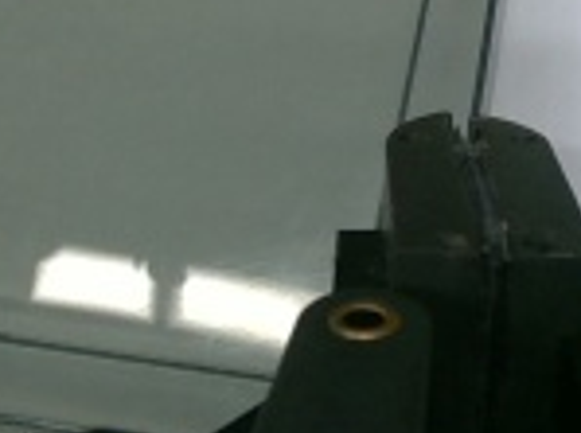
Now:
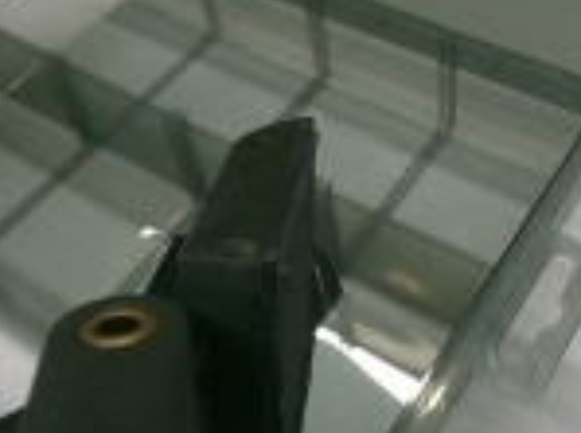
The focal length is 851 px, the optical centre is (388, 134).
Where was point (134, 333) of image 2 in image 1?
on the gripper
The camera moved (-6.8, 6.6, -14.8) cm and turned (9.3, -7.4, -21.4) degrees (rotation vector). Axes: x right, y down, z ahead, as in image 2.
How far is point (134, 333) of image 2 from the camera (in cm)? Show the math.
Match in image 1: it moves with the camera, so can't triangulate
Depth by eye: about 6.8 cm
